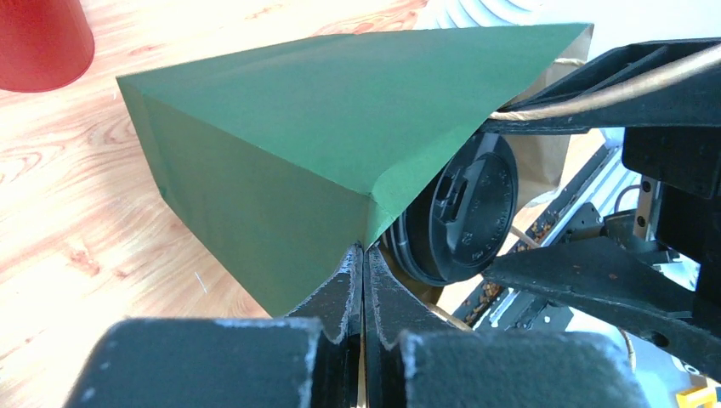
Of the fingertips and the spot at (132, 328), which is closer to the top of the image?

the fingertips

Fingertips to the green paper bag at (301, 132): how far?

around 5.9 centimeters

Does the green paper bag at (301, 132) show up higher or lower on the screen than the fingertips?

higher

